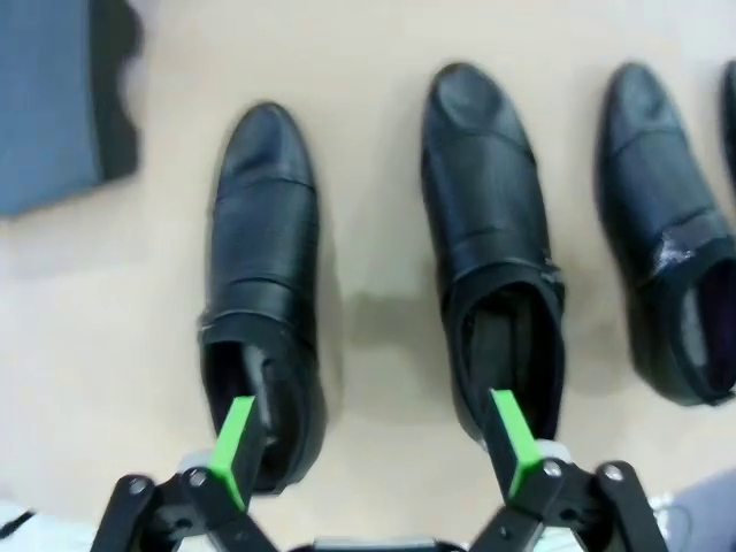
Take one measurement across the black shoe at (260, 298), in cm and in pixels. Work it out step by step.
Actual size ≈ 6.9 cm
Edge pixels: (208, 300), (314, 297)
Size in pixels = √((314 - 208)² + (300 - 297)²) = 106 px
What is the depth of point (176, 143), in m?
0.32
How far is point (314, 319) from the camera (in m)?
0.28
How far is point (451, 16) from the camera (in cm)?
28.9
